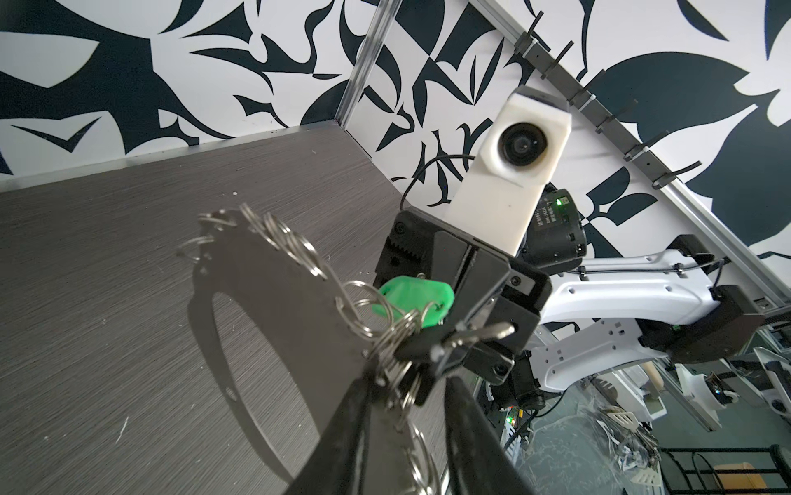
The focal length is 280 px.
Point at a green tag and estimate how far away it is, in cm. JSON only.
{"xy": [410, 293], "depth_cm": 11.0}
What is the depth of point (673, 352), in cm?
32.3
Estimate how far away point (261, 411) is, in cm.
37.9
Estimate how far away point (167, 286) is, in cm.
39.7
